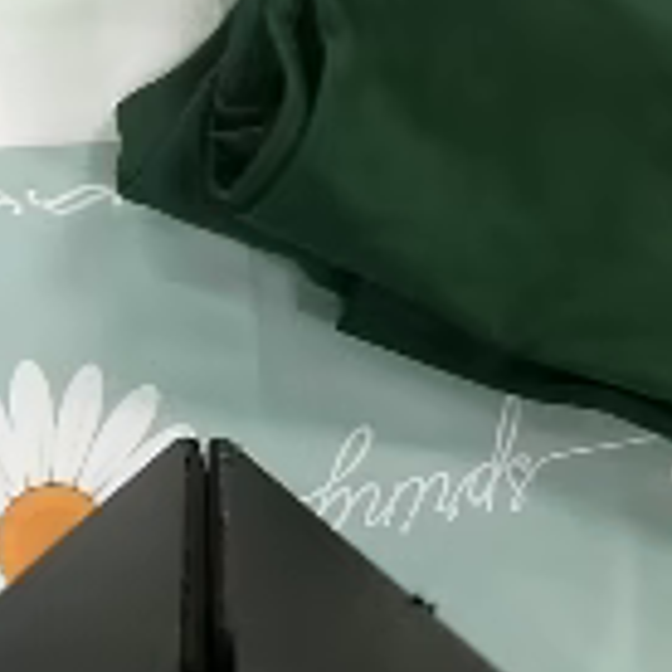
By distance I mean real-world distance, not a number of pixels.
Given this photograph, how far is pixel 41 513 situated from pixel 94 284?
0.078 m

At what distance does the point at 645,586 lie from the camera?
1.567ft

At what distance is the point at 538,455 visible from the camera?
0.458 metres

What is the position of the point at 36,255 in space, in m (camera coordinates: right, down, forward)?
(-0.098, -0.026, 0.378)

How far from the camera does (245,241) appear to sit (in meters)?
0.406

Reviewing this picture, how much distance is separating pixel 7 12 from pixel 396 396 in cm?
19.2

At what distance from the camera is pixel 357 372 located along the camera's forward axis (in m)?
0.427

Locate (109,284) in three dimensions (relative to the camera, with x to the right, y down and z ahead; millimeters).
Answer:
(-76, -17, 389)

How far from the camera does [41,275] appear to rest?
37.9 centimetres

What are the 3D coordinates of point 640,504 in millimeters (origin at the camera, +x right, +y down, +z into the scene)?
(119, 66, 477)

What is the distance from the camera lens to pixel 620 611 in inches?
18.61

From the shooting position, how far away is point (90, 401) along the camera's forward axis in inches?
15.13

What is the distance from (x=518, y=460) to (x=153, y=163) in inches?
7.10

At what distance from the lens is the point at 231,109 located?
378 mm

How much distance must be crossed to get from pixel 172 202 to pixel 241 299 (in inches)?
1.69

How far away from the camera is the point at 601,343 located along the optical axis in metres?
0.402

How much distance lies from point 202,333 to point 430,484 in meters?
0.104

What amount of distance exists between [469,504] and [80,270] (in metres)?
0.170
